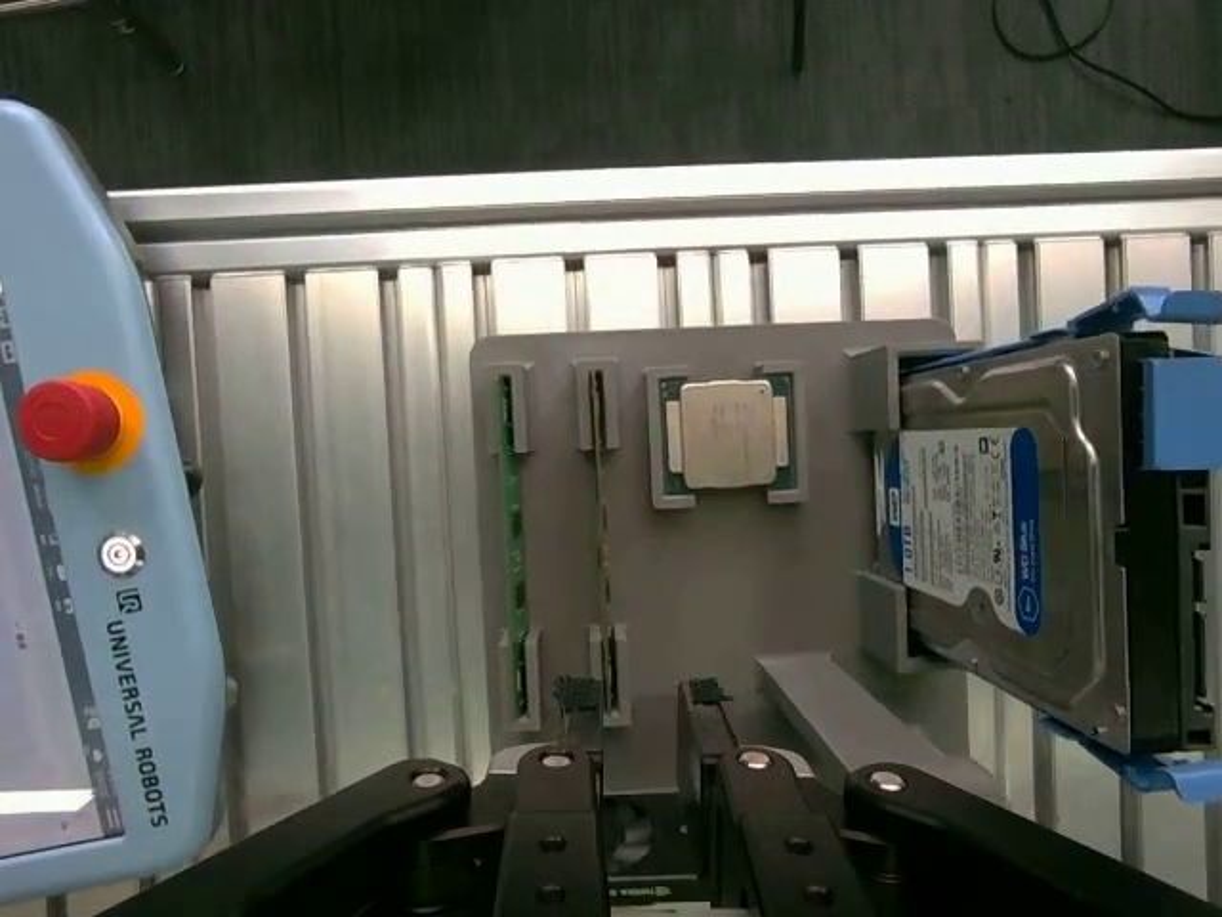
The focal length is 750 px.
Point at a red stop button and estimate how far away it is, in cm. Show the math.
Location: (69, 421)
Endpoints: (69, 381), (69, 461)
Apparent span = 461 − 381 = 80 px
Real span ≈ 2.8 cm
Distance from the camera = focal length × real span / apparent span = 750 × 2.8 / 80 = 26.2 cm
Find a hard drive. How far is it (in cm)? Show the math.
Location: (1041, 553)
Endpoints: (1039, 346), (1047, 713)
Apparent span = √((1047 − 1039)² + (713 − 346)²) = 367 px
Real span ≈ 10.0 cm
Distance from the camera = focal length × real span / apparent span = 750 × 10.0 / 367 = 20.4 cm
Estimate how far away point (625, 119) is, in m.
1.17
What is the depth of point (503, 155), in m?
1.16
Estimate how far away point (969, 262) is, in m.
0.33
